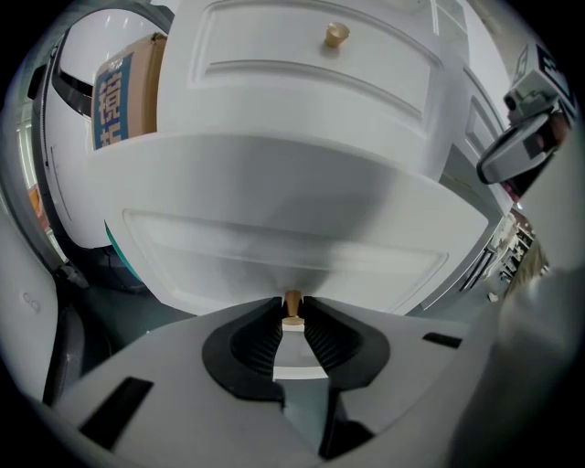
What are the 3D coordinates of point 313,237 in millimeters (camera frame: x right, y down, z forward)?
(16, 3, 99)

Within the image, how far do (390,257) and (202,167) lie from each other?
0.160 meters

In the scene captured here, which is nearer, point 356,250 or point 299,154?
point 299,154

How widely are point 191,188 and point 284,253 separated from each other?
0.082m

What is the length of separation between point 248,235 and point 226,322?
5.9 cm

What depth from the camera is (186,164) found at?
6.9 cm

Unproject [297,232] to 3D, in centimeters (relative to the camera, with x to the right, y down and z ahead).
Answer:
(0.4, 0.0, 9.8)

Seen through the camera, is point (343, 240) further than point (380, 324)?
Yes

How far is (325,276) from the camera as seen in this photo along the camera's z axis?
114mm

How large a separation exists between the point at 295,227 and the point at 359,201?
47 mm

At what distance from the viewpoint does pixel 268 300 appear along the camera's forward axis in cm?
10.0

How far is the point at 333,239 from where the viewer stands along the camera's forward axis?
0.326 feet

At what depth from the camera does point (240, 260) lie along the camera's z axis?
109mm

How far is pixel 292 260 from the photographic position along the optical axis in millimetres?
107

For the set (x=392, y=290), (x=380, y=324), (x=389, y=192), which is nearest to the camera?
(x=380, y=324)

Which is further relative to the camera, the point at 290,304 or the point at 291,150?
the point at 290,304

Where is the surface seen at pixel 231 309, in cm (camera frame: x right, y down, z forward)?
(-4.1, 5.2, 8.2)

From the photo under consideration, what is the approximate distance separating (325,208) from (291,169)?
0.033 meters

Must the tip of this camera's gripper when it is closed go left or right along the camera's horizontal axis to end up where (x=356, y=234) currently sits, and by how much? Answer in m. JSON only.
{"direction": "right", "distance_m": 0.041}

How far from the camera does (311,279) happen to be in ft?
0.378

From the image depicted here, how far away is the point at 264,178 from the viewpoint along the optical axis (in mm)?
77

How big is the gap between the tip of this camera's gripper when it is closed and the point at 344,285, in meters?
0.042

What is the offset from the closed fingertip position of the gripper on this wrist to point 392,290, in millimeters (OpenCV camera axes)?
(104, 11, 17)

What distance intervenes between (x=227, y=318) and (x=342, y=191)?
105 millimetres

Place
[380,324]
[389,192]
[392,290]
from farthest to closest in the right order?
[392,290] → [389,192] → [380,324]

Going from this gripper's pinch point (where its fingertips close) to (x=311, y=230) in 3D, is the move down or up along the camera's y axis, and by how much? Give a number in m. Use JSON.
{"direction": "up", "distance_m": 0.055}

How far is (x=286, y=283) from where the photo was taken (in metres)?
0.118
